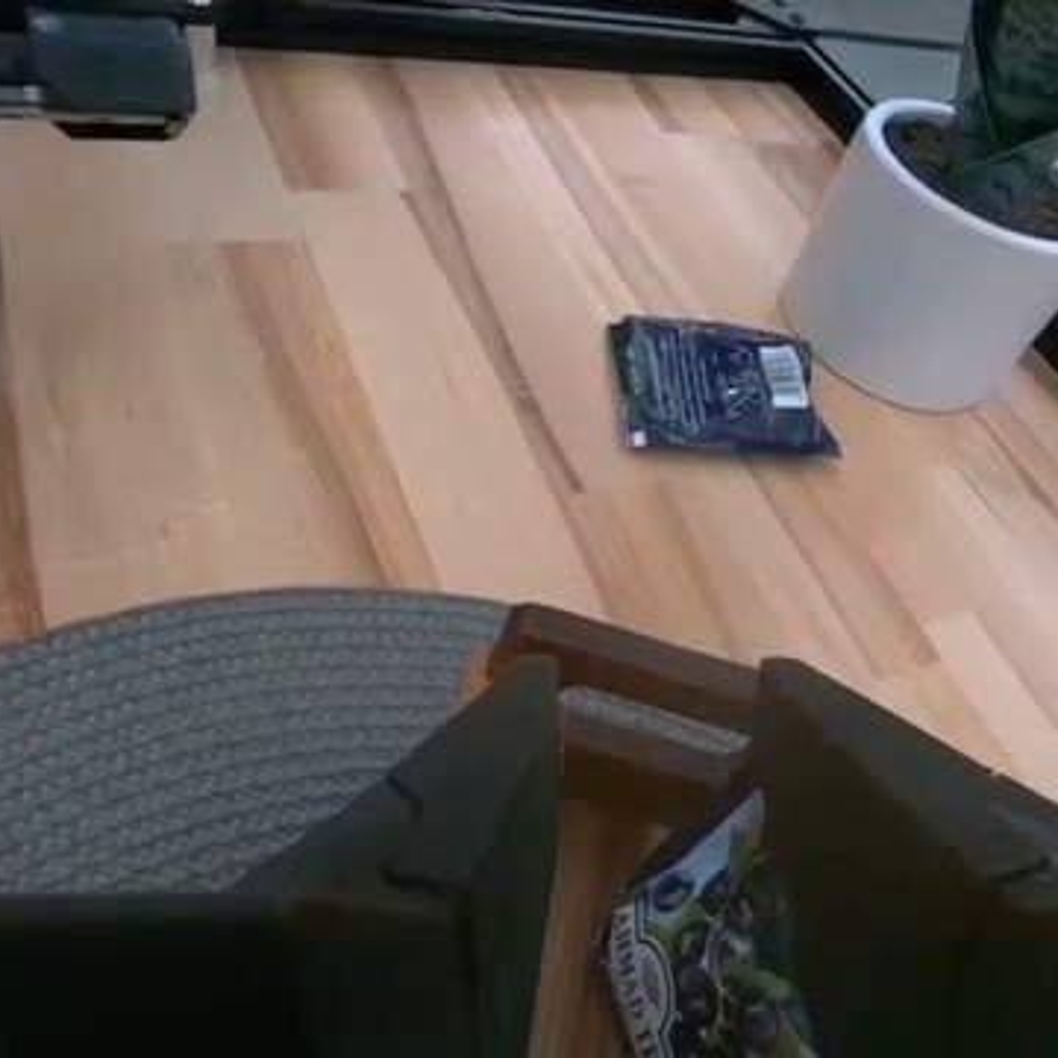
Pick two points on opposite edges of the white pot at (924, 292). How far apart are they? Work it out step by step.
Physical span: about 8.9 cm
Edge pixels: (822, 206), (1048, 319)
Apparent span = sqrt((1048 - 822)^2 + (319 - 206)^2) = 253 px
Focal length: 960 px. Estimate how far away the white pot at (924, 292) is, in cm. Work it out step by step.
Distance = focal length * physical span / apparent span = 960 * 8.9 / 253 = 33.8 cm
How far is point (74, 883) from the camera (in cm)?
18.3
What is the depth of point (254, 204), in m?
0.332
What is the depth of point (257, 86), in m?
0.379
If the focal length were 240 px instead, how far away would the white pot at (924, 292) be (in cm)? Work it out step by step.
Distance = focal length * physical span / apparent span = 240 * 8.9 / 253 = 8.4 cm
